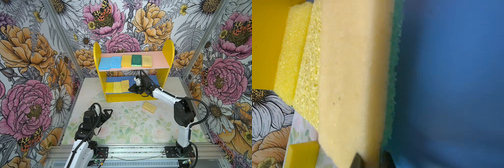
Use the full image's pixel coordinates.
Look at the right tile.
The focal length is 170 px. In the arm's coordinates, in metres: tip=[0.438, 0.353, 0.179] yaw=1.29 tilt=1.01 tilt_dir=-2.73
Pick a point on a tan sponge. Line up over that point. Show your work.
Tan sponge: pixel (352, 62)
Where the gripper would land: (393, 154)
Gap right in the picture: about -0.003 m
Gap up in the picture: about 0.052 m
Picture right, in the arm's axes = (cos(yaw), sin(yaw)) = (cos(1.29), sin(1.29)) = (0.277, 0.961)
Picture up, in the arm's axes = (-sin(yaw), cos(yaw)) = (-0.961, 0.277)
Move = gap right * picture right + gap up * picture up = -0.003 * (0.277, 0.961) + 0.052 * (-0.961, 0.277) = (-0.051, 0.012) m
Goal = tip + move = (0.438, 0.353) + (-0.051, 0.012) = (0.387, 0.365) m
Distance to move = sqrt((-0.051)^2 + 0.012^2) = 0.052 m
Already lined up (within 0.02 m)? 0.052 >= 0.02, so no
